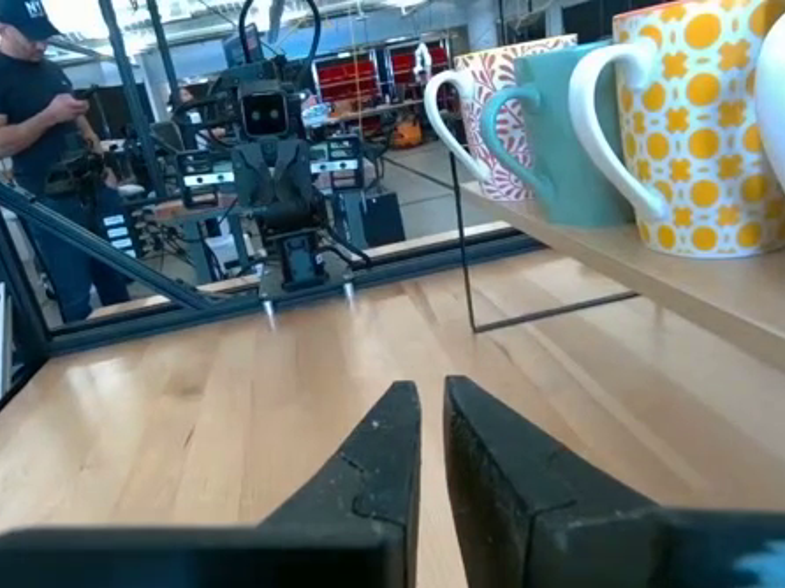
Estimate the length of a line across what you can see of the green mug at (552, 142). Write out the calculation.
True size ~ 9.5 cm
Edge pixels: (540, 53), (564, 224)
Apparent size = sqrt((564 - 540)**2 + (224 - 53)**2) = 173 px
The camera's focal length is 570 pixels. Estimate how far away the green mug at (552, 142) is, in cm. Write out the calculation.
Distance = focal length * true size / apparent size = 570 * 9.5 / 173 = 31.3 cm
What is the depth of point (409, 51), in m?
3.927
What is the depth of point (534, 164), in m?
0.335
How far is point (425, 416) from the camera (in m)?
0.453
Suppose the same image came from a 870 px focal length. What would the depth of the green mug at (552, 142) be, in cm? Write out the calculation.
Distance = focal length * true size / apparent size = 870 * 9.5 / 173 = 47.8 cm
